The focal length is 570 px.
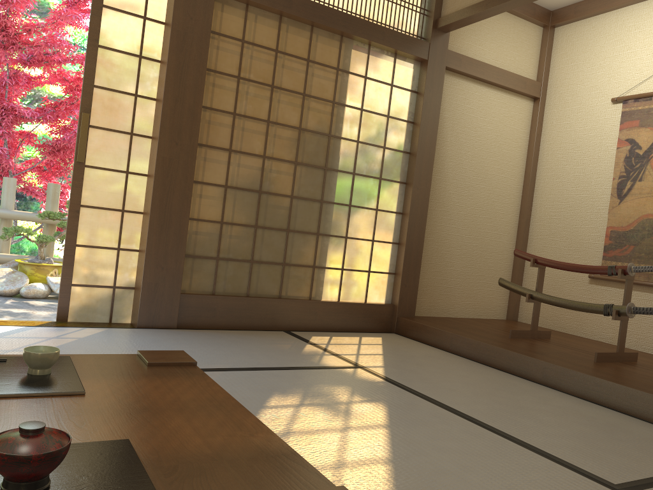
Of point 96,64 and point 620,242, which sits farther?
point 620,242

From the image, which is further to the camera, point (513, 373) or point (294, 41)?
point (294, 41)

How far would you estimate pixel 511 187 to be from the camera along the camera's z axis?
525cm

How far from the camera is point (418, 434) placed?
7.21 feet

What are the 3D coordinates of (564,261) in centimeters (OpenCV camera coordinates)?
(208, 14, 496)

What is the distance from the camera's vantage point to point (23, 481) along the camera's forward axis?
2.38 ft

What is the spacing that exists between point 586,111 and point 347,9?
228 cm

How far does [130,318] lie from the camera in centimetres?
374

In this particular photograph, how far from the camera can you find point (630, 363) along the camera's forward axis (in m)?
3.66

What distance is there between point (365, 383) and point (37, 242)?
3614mm

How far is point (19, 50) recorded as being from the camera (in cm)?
554

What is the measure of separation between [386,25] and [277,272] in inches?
83.4

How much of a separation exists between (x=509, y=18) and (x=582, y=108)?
1039 millimetres

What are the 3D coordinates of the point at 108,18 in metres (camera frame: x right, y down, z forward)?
(-1.36, -1.42, 3.54)

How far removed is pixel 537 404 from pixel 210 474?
7.83ft

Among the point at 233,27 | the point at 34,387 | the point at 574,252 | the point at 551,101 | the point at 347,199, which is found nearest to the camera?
the point at 34,387

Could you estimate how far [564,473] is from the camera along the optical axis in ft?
6.48

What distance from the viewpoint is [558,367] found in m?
3.29

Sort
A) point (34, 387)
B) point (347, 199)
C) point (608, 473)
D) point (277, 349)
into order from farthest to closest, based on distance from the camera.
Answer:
point (347, 199) > point (277, 349) > point (608, 473) > point (34, 387)

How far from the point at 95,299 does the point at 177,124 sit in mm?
1240

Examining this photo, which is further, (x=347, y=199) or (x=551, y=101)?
(x=551, y=101)

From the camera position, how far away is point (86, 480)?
0.79 m

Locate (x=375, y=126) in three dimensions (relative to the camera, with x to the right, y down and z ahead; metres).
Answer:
(0.39, -0.93, 4.47)
